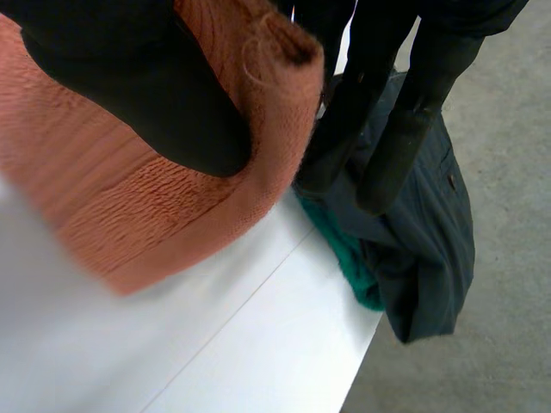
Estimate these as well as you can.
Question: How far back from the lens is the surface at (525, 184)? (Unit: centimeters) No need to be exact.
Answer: 60

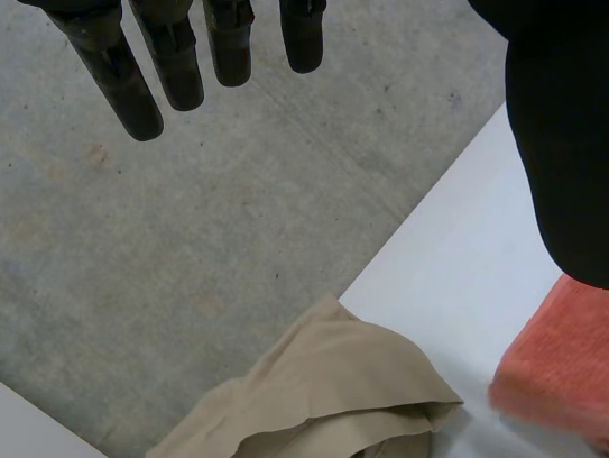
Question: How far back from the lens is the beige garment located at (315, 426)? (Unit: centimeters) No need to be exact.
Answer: 29

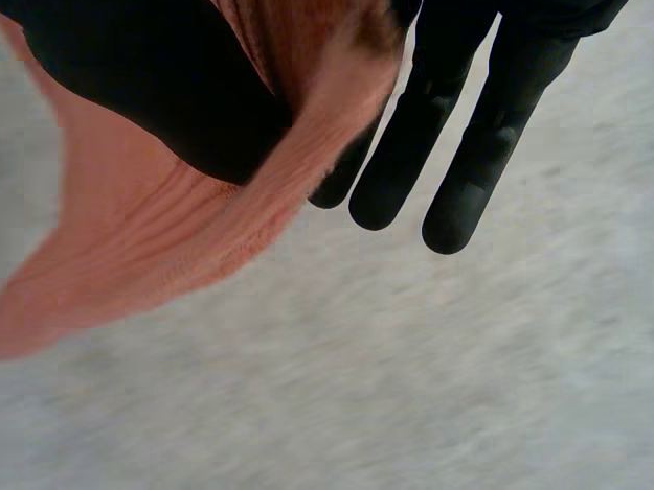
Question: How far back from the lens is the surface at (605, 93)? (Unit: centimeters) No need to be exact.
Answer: 67

